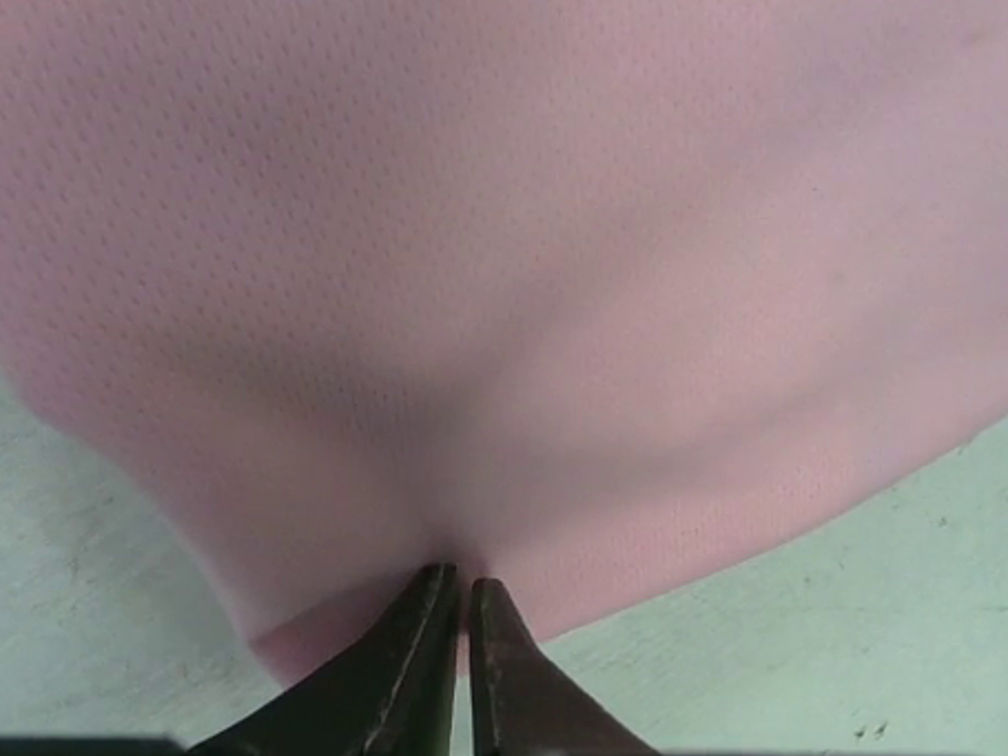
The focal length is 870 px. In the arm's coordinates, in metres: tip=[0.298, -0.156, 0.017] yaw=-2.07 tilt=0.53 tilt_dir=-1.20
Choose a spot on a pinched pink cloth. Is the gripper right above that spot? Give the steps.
Pinched pink cloth: pixel (574, 271)
Going straight down, the gripper lands at: (452, 580)
Offset right in the image ≈ 0.019 m
Offset up in the image ≈ 0.053 m
Image right, in the arm's axes = (cos(yaw), sin(yaw)) = (cos(-2.07), sin(-2.07)) = (-0.479, -0.878)
Image up, in the arm's axes = (-sin(yaw), cos(yaw)) = (0.878, -0.479)
Move = offset right · image right + offset up · image up = 0.019 · (-0.479, -0.878) + 0.053 · (0.878, -0.479) = (0.037, -0.042) m
New position = tip + move = (0.298, -0.156) + (0.037, -0.042) = (0.335, -0.198) m
Distance to move = √(0.037² + (-0.042)²) = 0.056 m
Lined up (within 0.02 m)? 0.056 ≥ 0.02, so no
